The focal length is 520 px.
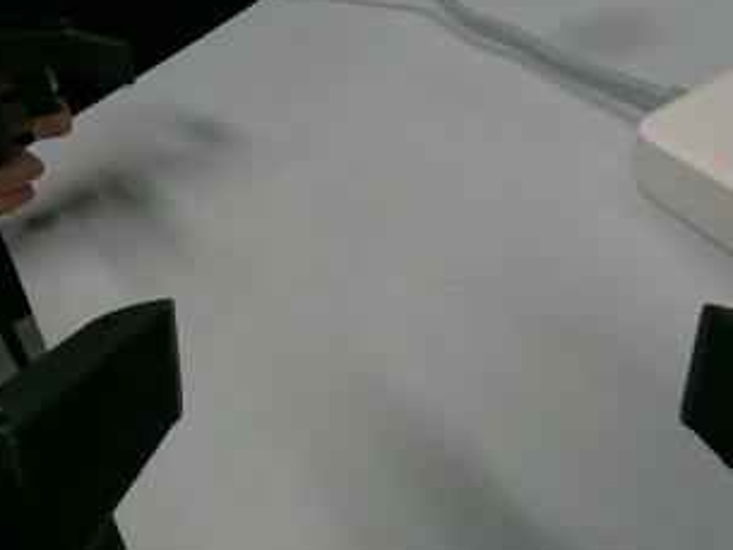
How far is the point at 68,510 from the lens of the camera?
0.063 metres

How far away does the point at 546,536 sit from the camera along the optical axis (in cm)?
14.5

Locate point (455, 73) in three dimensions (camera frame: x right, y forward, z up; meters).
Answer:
(0.056, 0.326, 0.127)

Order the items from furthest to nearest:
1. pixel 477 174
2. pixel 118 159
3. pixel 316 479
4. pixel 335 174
pixel 118 159, pixel 335 174, pixel 477 174, pixel 316 479

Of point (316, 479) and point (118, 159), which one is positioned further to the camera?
point (118, 159)

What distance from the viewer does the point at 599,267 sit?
19.6 cm

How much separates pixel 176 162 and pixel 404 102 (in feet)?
0.572

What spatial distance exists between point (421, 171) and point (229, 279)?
0.376 feet

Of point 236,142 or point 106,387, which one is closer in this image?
point 106,387

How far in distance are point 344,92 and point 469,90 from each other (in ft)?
0.313

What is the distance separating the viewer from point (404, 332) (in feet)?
0.686

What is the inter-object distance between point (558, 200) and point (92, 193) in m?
0.341

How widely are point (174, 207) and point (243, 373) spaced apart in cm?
16.0

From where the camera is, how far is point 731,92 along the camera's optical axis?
0.628 feet

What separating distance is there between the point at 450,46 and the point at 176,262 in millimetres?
227

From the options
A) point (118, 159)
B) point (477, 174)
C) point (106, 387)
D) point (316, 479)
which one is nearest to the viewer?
point (106, 387)

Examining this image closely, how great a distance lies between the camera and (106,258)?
1.079 feet

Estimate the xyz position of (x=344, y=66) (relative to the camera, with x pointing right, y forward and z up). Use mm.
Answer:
(-16, 391, 157)

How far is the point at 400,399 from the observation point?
19.1 centimetres

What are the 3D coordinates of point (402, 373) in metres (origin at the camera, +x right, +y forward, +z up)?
(0.014, 0.197, -0.037)

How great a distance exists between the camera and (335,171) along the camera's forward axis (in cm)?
30.2

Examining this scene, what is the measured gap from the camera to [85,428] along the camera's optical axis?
0.066 meters

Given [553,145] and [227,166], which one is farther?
[227,166]
